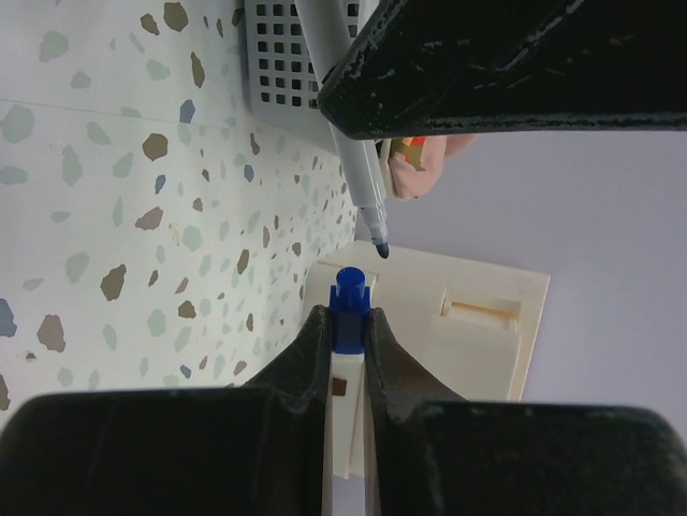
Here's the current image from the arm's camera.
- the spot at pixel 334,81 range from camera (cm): 8.7
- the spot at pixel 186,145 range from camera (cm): 25.5
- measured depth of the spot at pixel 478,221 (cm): 60.1
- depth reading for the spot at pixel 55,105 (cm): 17.6
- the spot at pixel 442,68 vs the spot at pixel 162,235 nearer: spot at pixel 442,68
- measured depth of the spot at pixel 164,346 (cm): 27.1
